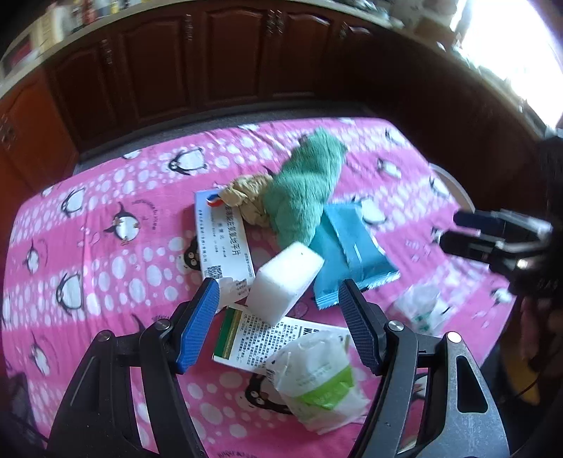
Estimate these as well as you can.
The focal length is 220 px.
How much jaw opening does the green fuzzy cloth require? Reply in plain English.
Around 5.2 cm across.

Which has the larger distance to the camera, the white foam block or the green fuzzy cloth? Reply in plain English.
The green fuzzy cloth, I'd say.

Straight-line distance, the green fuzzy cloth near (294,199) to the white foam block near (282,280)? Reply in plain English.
Roughly 7.0 cm.

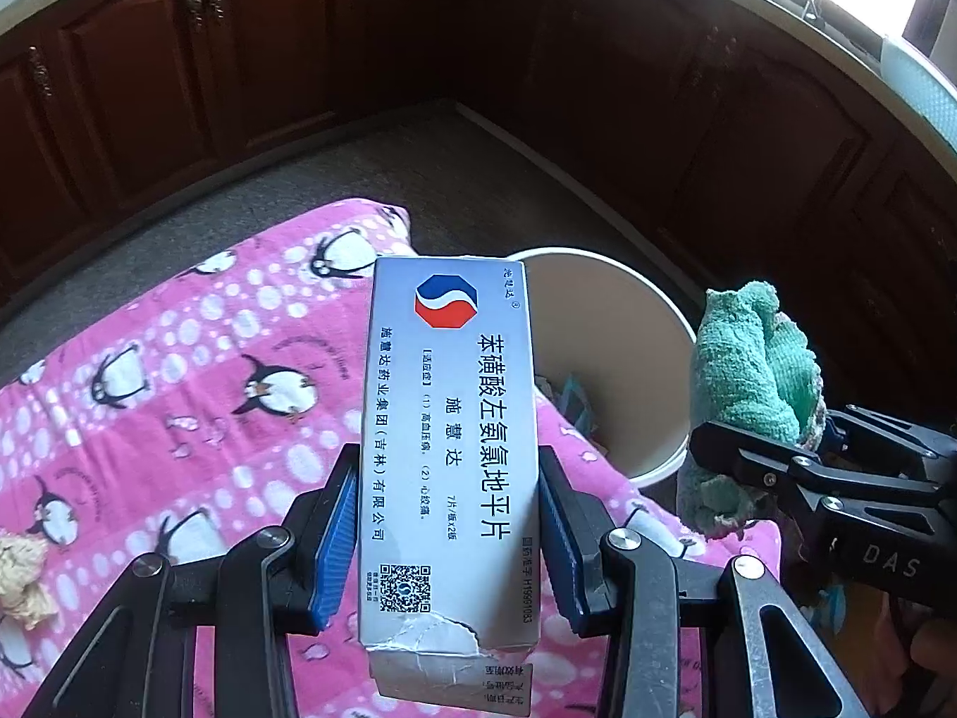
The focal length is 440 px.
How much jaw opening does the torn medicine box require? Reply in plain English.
Around 4.3 cm across.

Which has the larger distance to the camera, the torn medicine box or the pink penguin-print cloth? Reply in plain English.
The pink penguin-print cloth, I'd say.

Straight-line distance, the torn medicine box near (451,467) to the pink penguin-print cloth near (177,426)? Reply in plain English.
Roughly 21.1 cm.

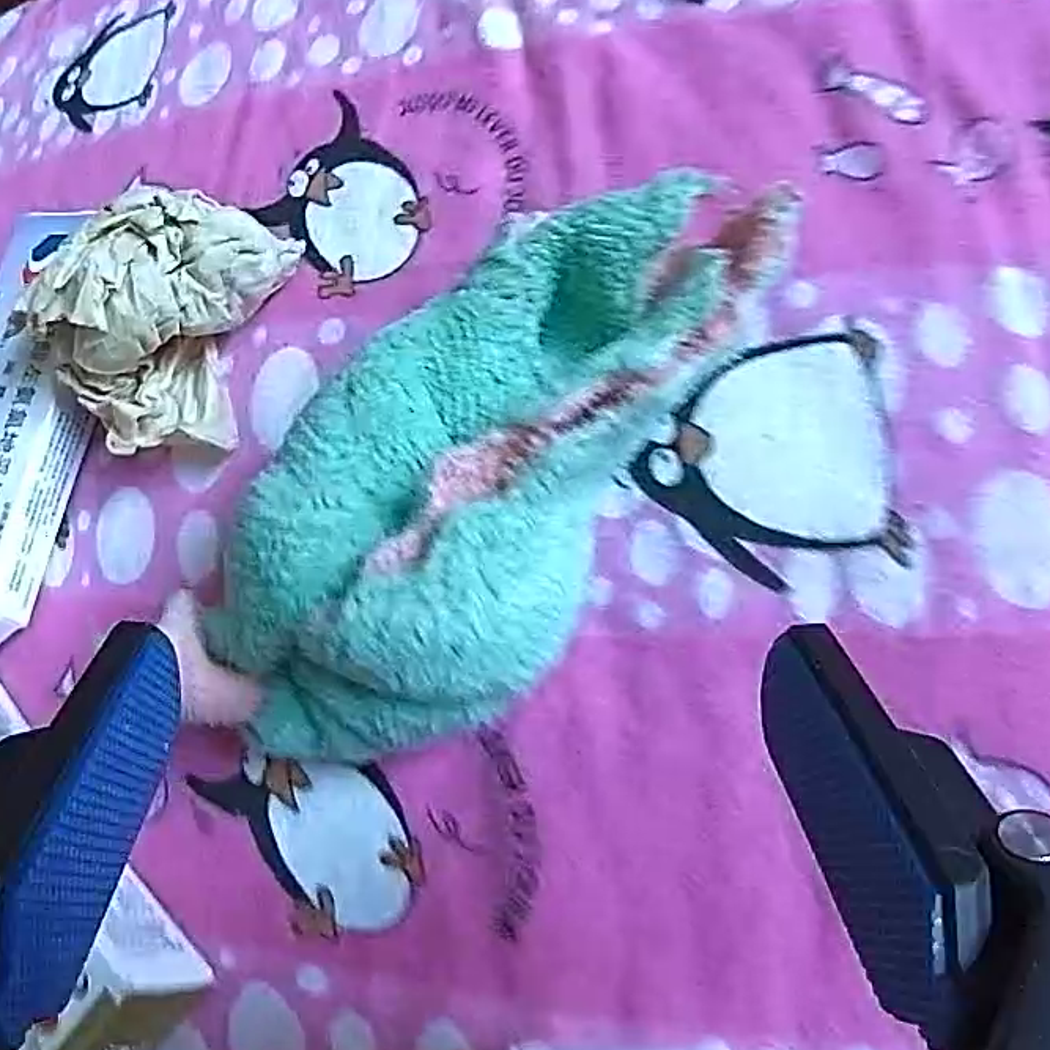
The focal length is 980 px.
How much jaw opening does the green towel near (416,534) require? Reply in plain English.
Around 4.9 cm across.

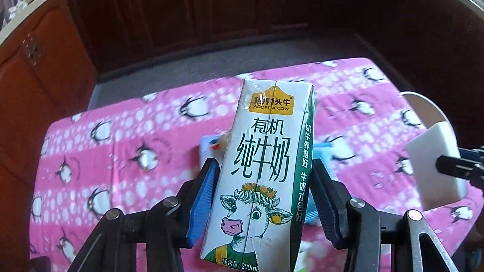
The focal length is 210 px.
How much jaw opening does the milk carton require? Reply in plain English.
Around 4.6 cm across.

